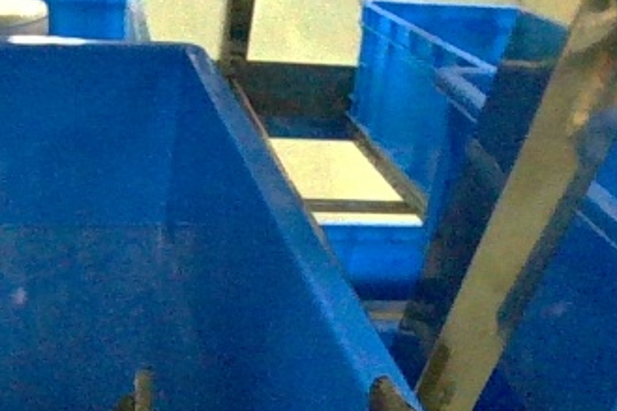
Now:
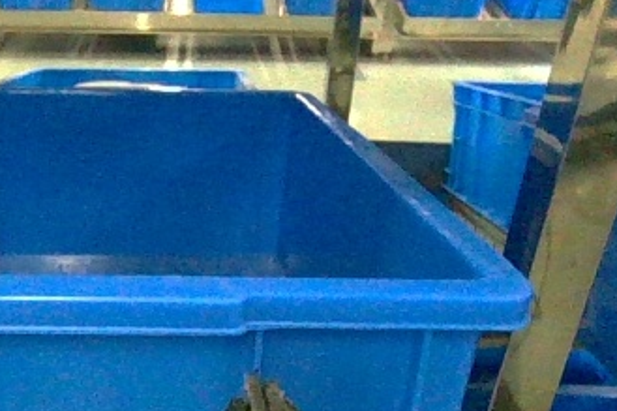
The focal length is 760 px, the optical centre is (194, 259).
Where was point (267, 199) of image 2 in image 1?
[155, 166]
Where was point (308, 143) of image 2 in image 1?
[198, 119]
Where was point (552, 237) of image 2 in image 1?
[462, 305]
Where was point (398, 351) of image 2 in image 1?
out of view
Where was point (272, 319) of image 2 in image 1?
out of view
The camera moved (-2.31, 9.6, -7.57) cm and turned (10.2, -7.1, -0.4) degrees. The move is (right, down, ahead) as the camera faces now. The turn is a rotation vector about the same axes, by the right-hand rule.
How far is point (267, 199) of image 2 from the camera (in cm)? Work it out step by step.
Same point in image 1: (155, 166)
Lens distortion: small
With the camera's turn undone = (155, 166) rotated by (-10.2, 7.1, 0.4) degrees = (250, 302)
Disparity in y = 302 - 199 = 103 px
Pixels from centre = 302 - 259 = 43 px
Depth = (focal length · move down - pixels from centre · move ahead) / disparity = (760 · 9.6 - 43 · (-7.57)) / 103 = (7296 - (-325.51)) / 103 = 7621.51 / 103 = 74.0 cm
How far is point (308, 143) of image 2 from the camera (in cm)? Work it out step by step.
Same point in image 1: (198, 119)
Lens distortion: small
With the camera's turn undone = (198, 119) rotated by (-10.2, 7.1, 0.4) degrees = (293, 256)
Disparity in y = 256 - 143 = 113 px
Pixels from centre = 256 - 259 = -3 px
Depth = (focal length · move down - pixels from centre · move ahead) / disparity = (760 · 9.6 - (-3) · (-7.57)) / 113 = (7296 - 22.71) / 113 = 7273.29 / 113 = 64.4 cm
